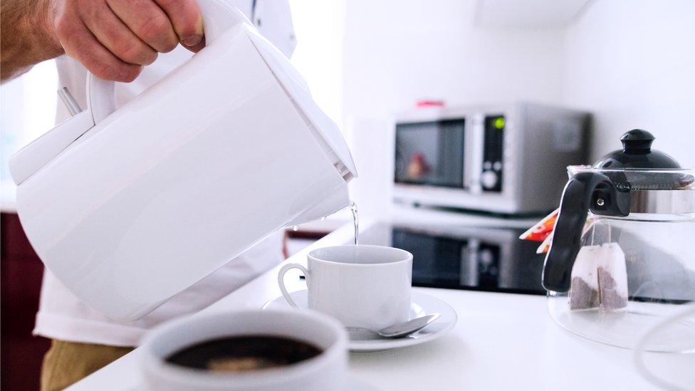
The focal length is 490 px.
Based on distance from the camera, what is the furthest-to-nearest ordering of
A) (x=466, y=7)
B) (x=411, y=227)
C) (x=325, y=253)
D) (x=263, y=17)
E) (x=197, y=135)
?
1. (x=466, y=7)
2. (x=411, y=227)
3. (x=263, y=17)
4. (x=325, y=253)
5. (x=197, y=135)

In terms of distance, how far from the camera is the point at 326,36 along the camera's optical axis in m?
2.00

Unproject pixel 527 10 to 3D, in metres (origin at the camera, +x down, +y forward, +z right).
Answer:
(-0.56, 1.48, 0.55)

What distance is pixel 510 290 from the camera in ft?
2.03

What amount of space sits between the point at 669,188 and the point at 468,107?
0.98 m

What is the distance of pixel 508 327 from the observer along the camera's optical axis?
0.49 meters

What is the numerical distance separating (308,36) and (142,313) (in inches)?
68.9

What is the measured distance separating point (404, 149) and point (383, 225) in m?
0.39

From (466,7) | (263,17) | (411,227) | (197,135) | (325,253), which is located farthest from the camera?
(466,7)

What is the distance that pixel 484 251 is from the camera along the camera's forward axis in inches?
36.9

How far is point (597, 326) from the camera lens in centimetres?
46

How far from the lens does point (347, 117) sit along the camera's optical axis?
185cm

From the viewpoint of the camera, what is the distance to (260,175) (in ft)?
1.23

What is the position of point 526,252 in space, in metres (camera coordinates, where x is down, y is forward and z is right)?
(0.11, 0.91, 0.33)

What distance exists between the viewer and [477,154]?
1.38 m

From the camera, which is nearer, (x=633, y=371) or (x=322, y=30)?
(x=633, y=371)

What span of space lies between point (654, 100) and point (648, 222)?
523mm

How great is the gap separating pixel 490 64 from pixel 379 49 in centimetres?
43

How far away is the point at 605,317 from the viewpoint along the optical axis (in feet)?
1.55

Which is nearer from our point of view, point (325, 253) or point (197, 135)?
point (197, 135)

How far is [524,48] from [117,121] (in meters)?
1.65

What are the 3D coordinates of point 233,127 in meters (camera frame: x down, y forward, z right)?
(-0.05, 0.36, -0.08)

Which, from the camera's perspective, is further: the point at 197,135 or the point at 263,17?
the point at 263,17
